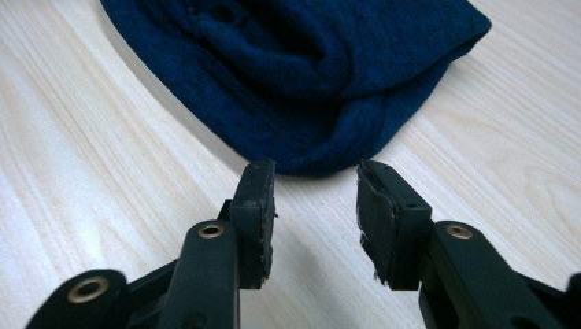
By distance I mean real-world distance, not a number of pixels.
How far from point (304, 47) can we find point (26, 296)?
0.167 m

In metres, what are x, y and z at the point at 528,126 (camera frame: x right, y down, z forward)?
(0.154, -0.025, 0.190)

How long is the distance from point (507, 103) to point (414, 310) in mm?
154

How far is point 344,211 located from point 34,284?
0.448 ft

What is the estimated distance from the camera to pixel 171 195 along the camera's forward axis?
143 mm

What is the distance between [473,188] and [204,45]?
6.79 inches

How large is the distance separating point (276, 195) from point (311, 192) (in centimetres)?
1.8

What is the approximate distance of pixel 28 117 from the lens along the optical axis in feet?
0.500

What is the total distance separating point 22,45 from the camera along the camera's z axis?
0.171m

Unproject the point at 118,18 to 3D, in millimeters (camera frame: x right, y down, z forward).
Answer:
(-102, -88, 176)

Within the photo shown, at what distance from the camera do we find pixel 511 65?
0.705 feet

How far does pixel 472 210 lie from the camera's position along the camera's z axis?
0.159m

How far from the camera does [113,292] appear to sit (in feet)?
0.183

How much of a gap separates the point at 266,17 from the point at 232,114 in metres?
0.066

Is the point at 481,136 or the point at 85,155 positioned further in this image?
the point at 481,136

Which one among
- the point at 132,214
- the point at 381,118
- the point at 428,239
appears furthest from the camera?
the point at 381,118

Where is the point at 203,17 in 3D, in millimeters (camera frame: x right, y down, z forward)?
(-49, -85, 169)

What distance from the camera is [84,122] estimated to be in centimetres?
15.5

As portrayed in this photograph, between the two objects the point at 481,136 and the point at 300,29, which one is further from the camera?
the point at 481,136

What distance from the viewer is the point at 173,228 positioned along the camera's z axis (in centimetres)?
13.6

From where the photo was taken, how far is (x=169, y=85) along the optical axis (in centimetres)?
16.3

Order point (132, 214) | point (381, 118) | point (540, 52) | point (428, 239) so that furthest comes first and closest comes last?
point (540, 52)
point (381, 118)
point (132, 214)
point (428, 239)

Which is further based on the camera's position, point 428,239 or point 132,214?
point 132,214
